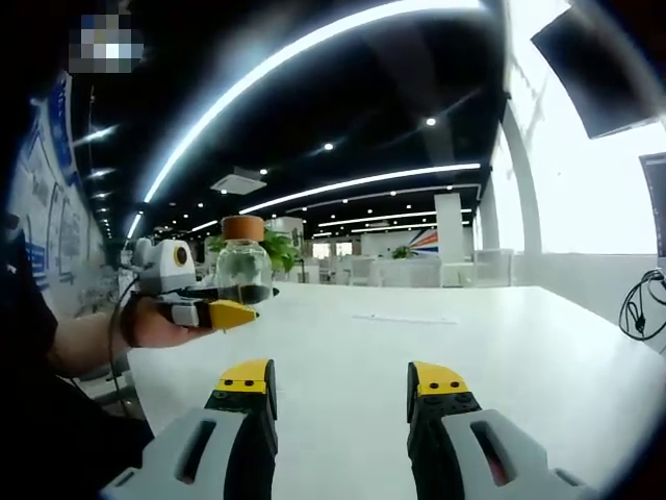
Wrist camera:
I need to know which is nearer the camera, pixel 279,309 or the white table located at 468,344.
the white table located at 468,344

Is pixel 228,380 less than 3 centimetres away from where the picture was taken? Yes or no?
no

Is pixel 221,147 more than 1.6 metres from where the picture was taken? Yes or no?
yes

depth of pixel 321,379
28.0 centimetres

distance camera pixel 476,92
180.3 centimetres

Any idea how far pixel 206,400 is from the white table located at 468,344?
43.8 centimetres

